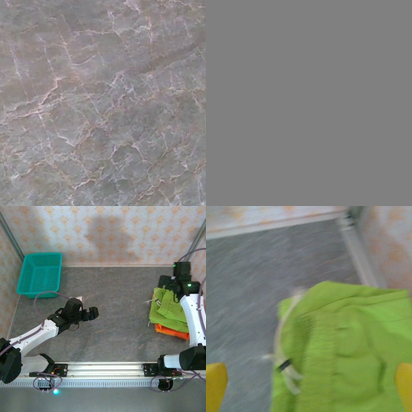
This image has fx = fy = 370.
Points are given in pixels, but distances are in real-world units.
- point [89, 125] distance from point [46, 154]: 3.4 cm.
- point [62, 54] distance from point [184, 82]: 10.5 cm.
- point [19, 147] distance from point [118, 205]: 7.7 cm.
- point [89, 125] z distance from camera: 23.8 cm.
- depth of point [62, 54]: 23.1 cm.
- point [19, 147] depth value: 21.1 cm.
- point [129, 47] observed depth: 26.1 cm.
